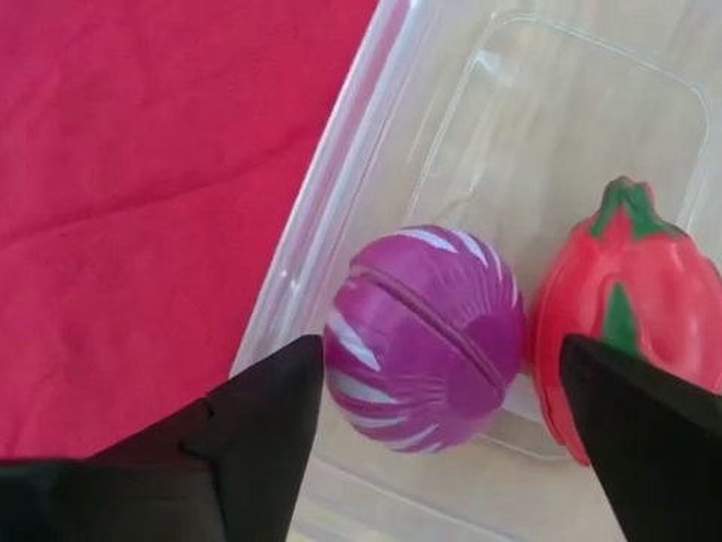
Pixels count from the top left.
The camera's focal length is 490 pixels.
range to the purple white-striped ball from gripper tips (mm)	10
